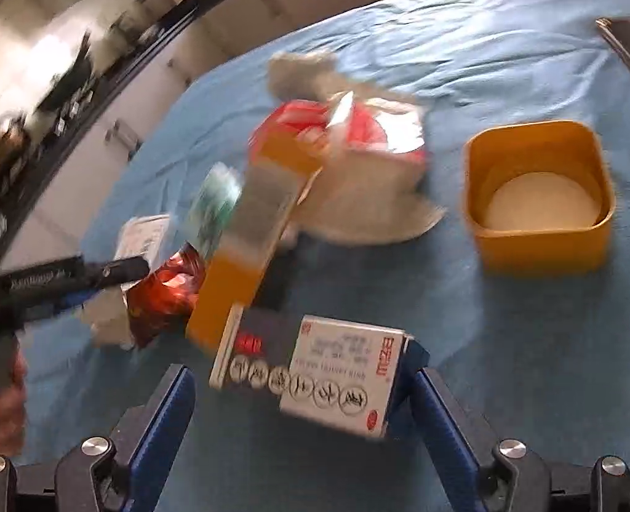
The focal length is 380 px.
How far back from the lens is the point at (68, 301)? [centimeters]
18.9 cm.
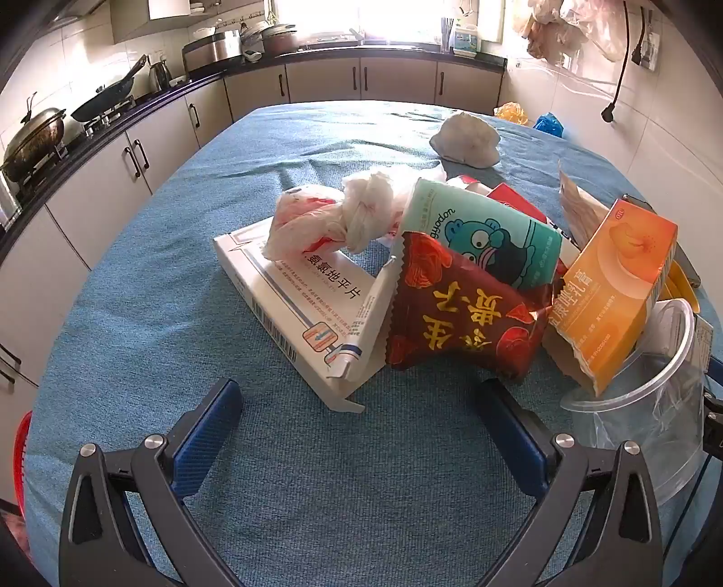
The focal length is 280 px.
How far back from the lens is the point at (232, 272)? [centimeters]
13.4 cm.
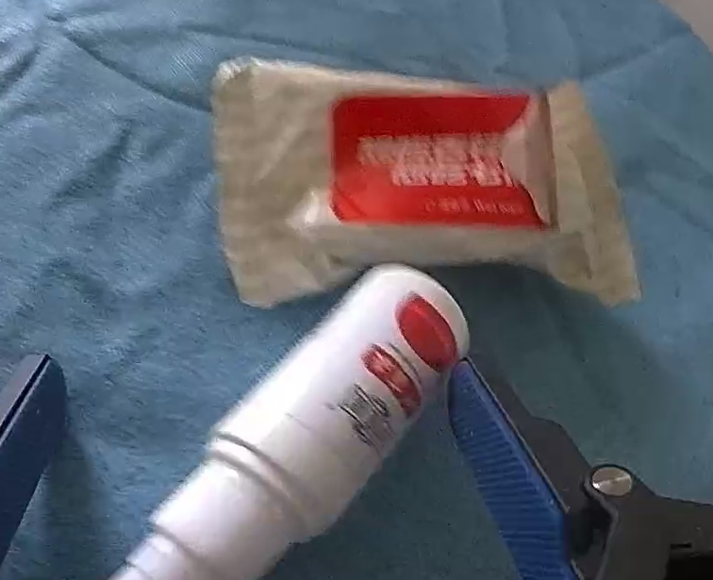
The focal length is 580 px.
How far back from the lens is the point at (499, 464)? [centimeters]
9.6 cm.
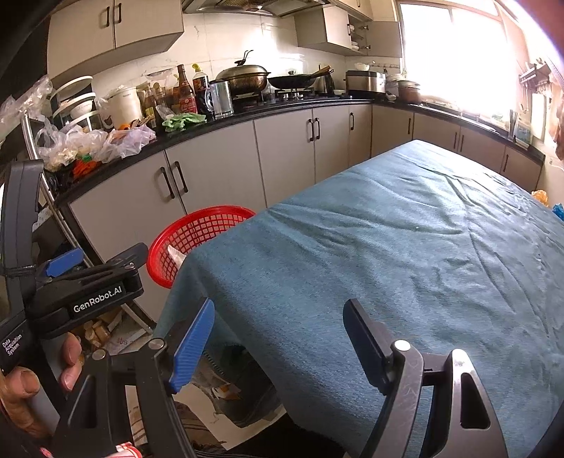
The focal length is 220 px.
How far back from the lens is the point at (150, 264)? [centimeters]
30.5 cm.
